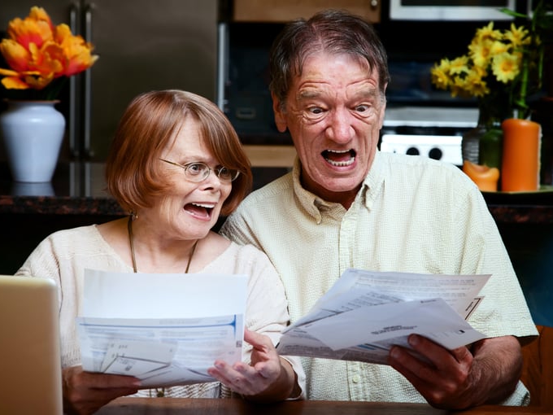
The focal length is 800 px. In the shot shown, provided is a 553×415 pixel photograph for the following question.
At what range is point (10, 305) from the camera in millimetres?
941

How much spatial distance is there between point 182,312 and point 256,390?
16cm

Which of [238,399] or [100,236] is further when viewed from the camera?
[100,236]

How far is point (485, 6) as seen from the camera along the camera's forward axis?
12.8 feet

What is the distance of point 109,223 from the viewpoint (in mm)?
1584

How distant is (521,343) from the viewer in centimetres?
156

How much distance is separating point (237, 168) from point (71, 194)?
59 cm

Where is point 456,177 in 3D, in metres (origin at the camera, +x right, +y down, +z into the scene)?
(0.37, -0.06, 1.64)

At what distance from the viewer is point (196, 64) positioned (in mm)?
3911

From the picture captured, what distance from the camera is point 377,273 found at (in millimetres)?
1067

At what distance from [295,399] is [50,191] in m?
0.95

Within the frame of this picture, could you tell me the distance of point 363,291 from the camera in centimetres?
107

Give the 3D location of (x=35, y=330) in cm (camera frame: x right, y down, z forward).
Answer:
(-29, 15, 95)

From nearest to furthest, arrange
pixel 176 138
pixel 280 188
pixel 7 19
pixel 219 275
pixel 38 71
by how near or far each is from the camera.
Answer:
1. pixel 219 275
2. pixel 176 138
3. pixel 280 188
4. pixel 38 71
5. pixel 7 19

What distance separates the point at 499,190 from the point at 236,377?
112cm

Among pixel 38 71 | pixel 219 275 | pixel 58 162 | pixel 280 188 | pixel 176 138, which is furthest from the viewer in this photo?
pixel 58 162

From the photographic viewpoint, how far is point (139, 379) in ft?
3.73

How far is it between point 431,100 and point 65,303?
305 centimetres

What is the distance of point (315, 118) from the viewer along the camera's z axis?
5.18ft

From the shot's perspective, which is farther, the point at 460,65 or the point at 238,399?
the point at 460,65

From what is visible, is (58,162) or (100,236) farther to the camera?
(58,162)

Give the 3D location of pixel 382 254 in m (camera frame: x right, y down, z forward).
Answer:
(0.21, 0.09, 1.59)

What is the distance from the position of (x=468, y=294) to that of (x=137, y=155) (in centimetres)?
65
